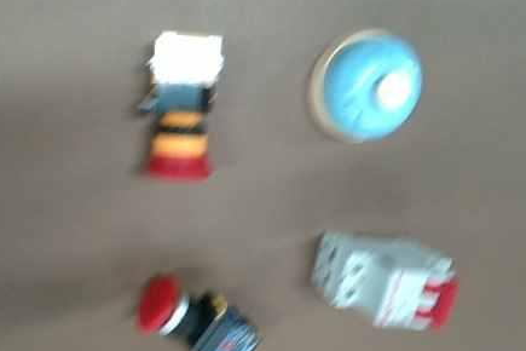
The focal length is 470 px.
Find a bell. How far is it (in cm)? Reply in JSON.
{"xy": [365, 86], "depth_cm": 26.7}
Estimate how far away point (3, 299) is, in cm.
29.6
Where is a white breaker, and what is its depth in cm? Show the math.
Position in the image: (383, 281)
Edge pixels: (311, 274), (456, 290)
Size in the image = √((456 - 311)² + (290 - 274)²) = 146 px
True size ≈ 9.3 cm
Distance = focal length · true size / size in the image = 470 · 9.3 / 146 = 29.9 cm
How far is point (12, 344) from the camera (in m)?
0.31
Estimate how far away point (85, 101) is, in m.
0.27
